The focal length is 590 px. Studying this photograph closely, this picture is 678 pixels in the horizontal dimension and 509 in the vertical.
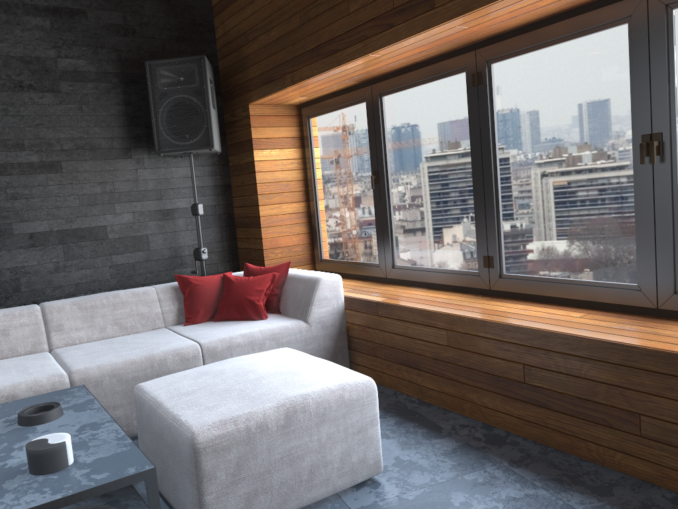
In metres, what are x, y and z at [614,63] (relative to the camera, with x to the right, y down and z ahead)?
(1.23, -0.85, 2.62)

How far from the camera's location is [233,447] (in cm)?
205

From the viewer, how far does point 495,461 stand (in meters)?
2.51

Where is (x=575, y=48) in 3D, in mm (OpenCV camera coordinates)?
(1115, -968, 2772)

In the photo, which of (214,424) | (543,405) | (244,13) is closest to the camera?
(214,424)

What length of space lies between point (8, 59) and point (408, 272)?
3.18 metres

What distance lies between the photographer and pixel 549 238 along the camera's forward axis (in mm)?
3025

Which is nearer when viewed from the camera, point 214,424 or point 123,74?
point 214,424

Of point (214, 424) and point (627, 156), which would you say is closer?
point (214, 424)

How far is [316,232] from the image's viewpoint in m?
4.89

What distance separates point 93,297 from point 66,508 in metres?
1.93

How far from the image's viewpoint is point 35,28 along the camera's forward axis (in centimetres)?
423

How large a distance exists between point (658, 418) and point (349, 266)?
2662 mm

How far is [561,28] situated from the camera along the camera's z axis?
9.18 feet

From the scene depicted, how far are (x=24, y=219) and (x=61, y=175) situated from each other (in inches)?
16.3

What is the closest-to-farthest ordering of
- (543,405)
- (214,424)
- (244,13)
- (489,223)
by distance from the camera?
(214,424) < (543,405) < (489,223) < (244,13)

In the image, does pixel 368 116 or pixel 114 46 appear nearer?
pixel 368 116

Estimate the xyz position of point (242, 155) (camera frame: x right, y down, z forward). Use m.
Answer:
(-0.80, -0.81, 4.85)

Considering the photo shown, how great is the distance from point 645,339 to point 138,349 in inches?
98.5

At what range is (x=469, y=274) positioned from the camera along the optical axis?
352 cm

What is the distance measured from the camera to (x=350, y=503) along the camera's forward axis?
7.48 ft

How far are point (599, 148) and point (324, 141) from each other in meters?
2.36

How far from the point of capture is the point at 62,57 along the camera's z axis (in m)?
4.33
